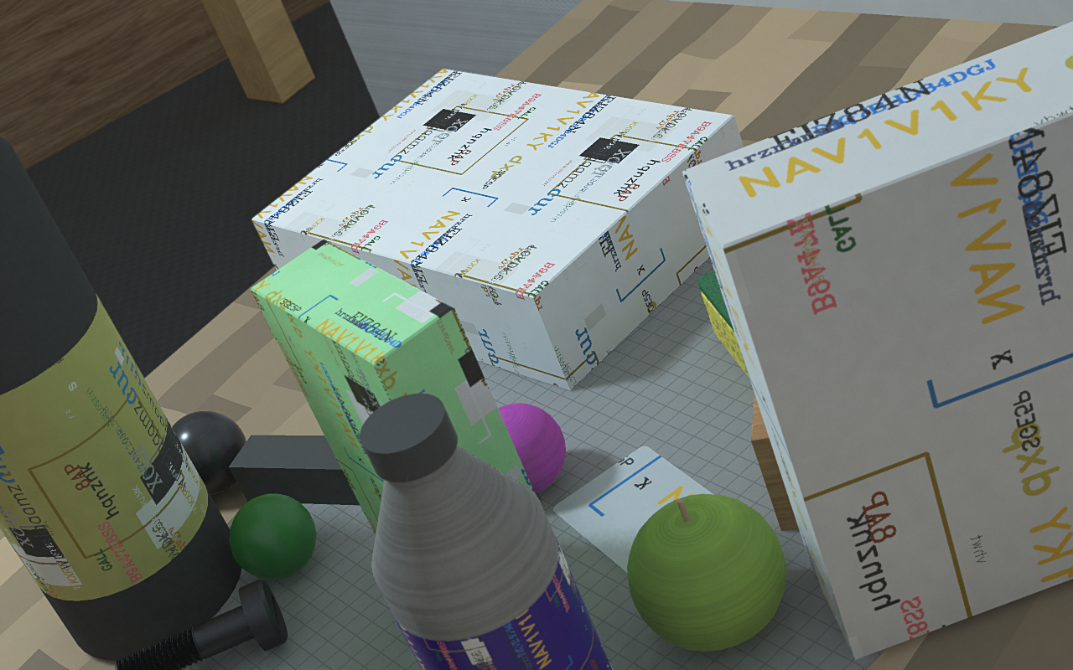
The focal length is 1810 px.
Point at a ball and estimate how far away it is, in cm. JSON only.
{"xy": [272, 537], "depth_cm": 81.8}
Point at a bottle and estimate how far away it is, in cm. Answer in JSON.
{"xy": [469, 554], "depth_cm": 60.1}
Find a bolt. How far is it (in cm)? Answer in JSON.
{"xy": [217, 633], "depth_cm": 79.4}
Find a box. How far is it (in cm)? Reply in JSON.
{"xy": [517, 212], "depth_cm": 92.2}
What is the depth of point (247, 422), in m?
0.963
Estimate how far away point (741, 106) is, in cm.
106.1
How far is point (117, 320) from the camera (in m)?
2.725
